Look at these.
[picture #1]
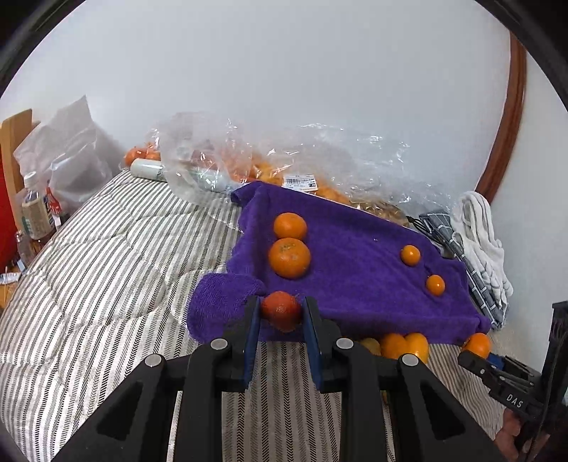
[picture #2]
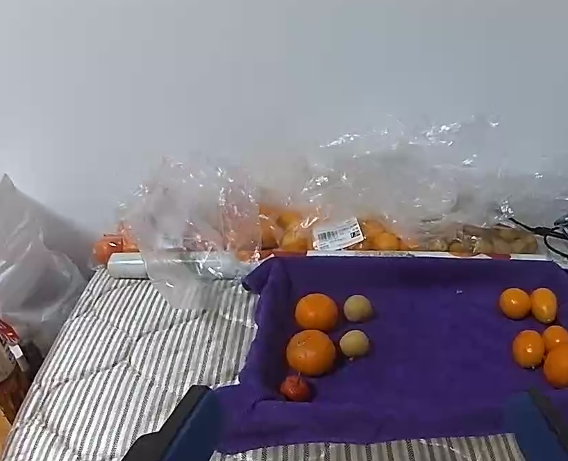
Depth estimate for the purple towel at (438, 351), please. The camera is 0.364 m from the purple towel at (438, 351).
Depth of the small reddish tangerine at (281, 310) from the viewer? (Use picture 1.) Roughly 0.114 m from the viewpoint.
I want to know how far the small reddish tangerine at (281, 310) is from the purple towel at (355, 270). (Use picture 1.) I get 0.171 m.
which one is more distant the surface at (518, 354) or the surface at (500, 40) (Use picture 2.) I think the surface at (500, 40).
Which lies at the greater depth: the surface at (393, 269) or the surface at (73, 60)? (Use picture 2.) It would be the surface at (73, 60).
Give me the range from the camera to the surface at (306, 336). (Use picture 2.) Close to 0.352 m.
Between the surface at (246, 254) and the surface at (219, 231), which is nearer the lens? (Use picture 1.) The surface at (246, 254) is closest.
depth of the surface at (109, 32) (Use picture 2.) About 0.513 m from the camera.
